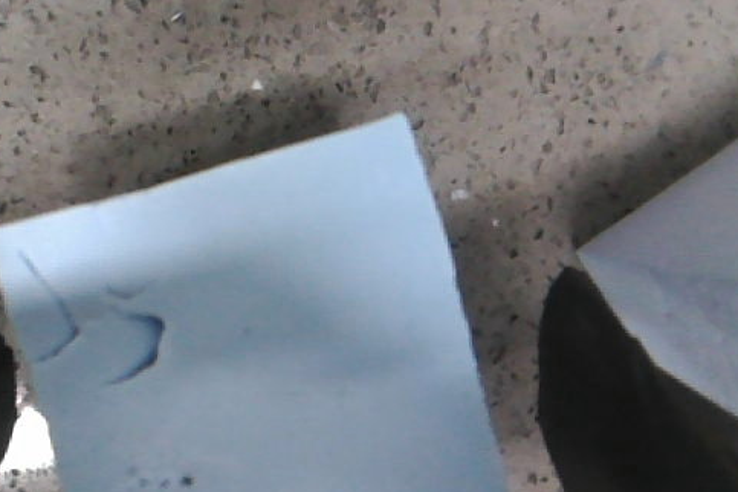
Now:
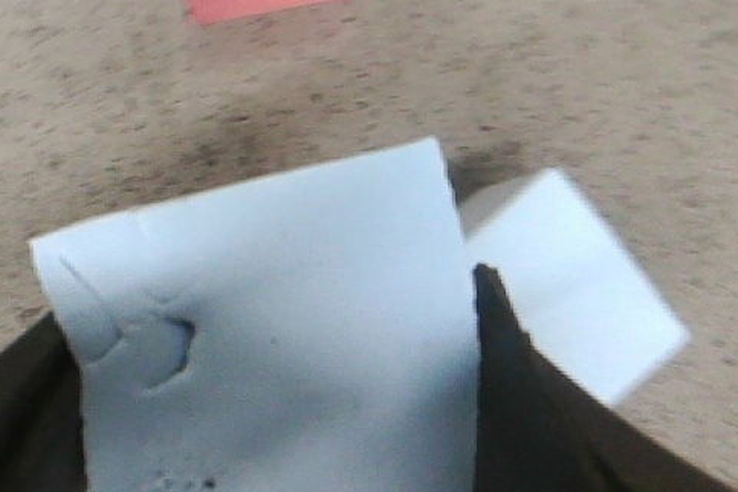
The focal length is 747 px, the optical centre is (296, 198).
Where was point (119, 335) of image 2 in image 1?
moved
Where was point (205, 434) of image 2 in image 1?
moved
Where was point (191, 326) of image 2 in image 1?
moved
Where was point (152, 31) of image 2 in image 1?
out of view
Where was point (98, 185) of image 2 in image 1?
[206, 43]
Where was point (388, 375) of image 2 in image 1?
moved
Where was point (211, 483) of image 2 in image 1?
moved
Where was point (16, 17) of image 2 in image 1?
out of view
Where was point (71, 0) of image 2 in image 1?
out of view
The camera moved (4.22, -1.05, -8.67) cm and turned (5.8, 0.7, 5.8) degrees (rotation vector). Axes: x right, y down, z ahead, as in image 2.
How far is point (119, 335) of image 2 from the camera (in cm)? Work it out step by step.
In image 1: it moved, so can't triangulate
Estimated depth ≈ 10.2 cm
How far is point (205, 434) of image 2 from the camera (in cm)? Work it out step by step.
In image 1: it moved, so can't triangulate
Estimated depth ≈ 10.4 cm
